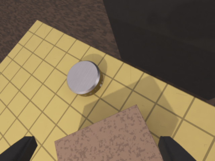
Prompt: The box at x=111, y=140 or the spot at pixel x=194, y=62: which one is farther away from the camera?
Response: spot at pixel x=194, y=62

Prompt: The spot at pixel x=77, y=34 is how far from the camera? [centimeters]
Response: 155.9

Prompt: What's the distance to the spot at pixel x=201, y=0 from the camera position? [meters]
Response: 0.423

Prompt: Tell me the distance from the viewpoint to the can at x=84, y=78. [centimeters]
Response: 29.6

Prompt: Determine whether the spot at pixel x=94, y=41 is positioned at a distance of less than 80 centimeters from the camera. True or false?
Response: false

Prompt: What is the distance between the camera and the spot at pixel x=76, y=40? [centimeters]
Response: 38.7

